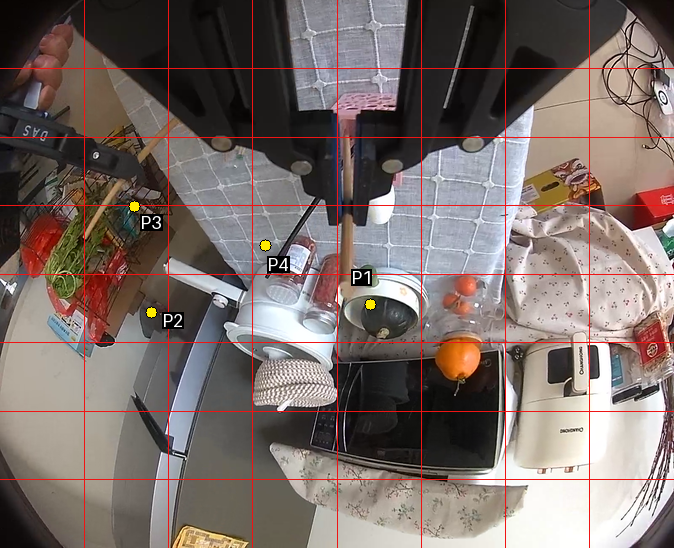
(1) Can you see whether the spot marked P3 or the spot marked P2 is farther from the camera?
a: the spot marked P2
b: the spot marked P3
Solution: a
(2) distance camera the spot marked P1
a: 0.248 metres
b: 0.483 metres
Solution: b
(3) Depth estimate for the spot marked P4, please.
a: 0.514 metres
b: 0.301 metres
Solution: a
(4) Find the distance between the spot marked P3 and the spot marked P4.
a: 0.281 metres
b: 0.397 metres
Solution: b
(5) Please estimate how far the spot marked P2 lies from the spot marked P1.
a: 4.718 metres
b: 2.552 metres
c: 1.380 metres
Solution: b
